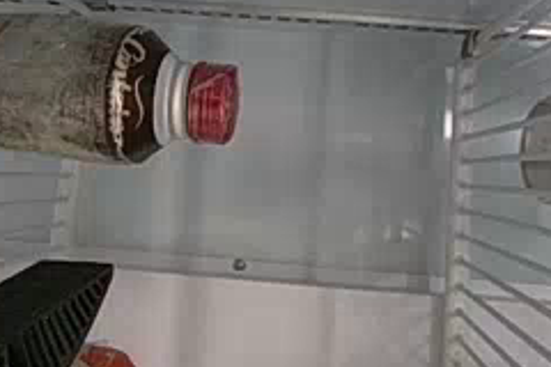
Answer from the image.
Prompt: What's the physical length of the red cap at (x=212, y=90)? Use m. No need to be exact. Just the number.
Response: 0.04

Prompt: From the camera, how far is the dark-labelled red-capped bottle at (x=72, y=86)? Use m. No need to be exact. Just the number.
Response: 0.20

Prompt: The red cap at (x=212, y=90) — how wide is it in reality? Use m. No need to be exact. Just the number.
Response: 0.02

